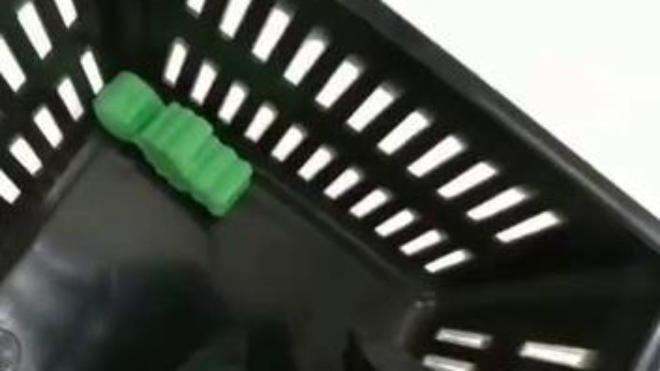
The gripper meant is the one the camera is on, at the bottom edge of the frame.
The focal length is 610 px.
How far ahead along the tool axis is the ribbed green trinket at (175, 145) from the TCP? ~2.5 centimeters.
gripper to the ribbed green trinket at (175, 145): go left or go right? Left.
